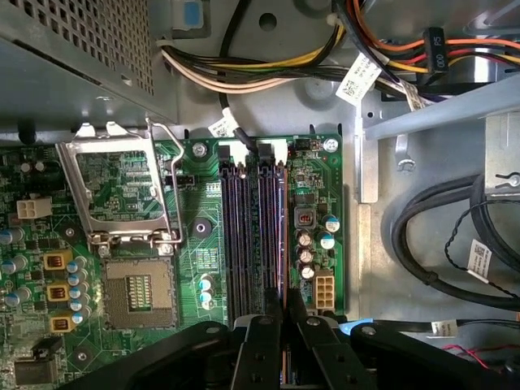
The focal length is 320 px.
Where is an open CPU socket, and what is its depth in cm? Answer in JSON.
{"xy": [139, 293], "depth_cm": 18.4}
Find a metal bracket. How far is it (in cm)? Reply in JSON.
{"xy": [366, 162], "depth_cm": 18.2}
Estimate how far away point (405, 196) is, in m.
0.193
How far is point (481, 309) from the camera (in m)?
0.198
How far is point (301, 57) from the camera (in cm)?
17.0
